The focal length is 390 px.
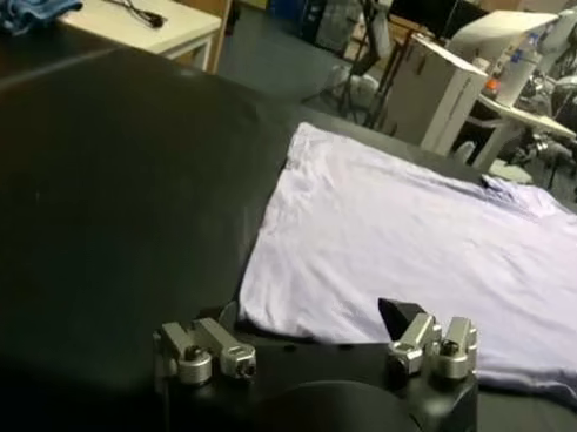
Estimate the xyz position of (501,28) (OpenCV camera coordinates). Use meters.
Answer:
(1.289, -1.134, 2.298)

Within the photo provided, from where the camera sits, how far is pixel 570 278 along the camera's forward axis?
0.454m

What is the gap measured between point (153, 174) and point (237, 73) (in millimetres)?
3451

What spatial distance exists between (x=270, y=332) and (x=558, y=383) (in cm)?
22.0

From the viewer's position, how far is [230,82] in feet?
2.177

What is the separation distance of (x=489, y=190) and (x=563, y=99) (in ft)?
9.478

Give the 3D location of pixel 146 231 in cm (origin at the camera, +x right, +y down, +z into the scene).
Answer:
(-11.1, 1.2, 30.3)

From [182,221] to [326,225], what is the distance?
0.450 feet

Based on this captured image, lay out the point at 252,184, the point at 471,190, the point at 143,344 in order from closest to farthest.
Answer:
1. the point at 143,344
2. the point at 252,184
3. the point at 471,190

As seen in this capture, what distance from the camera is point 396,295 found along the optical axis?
0.323m

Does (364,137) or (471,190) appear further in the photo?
(364,137)

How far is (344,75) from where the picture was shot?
3895mm

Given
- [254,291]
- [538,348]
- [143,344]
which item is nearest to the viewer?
[143,344]

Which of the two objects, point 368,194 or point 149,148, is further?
point 368,194

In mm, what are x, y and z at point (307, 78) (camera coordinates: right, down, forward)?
(207, -1513, 4226)

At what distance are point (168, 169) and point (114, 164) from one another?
50mm

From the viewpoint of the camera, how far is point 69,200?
0.306 metres

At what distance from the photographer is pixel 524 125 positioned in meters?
1.433

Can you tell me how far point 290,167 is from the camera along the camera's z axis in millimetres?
463

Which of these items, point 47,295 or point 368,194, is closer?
point 47,295

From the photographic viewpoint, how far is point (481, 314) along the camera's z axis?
13.35 inches

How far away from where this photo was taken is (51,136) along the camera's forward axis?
372 mm

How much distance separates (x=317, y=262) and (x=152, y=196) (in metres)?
0.157
